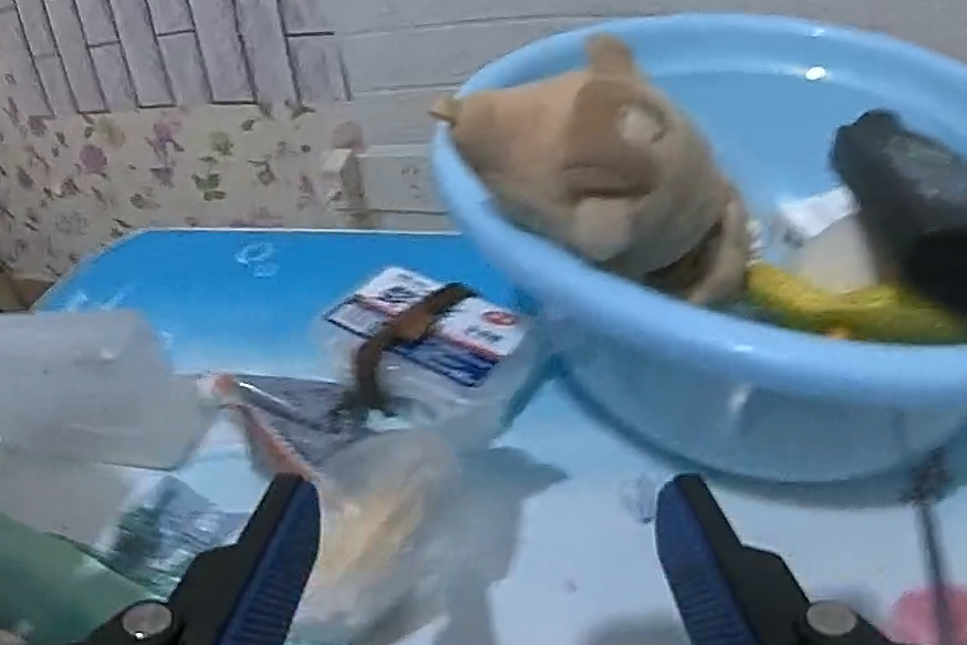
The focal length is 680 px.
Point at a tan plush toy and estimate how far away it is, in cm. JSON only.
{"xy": [591, 157], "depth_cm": 13.8}
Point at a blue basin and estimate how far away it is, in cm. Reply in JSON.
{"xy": [683, 392], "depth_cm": 17.2}
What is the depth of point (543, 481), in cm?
22.0
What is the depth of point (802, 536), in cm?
18.9
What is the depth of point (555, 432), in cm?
23.7
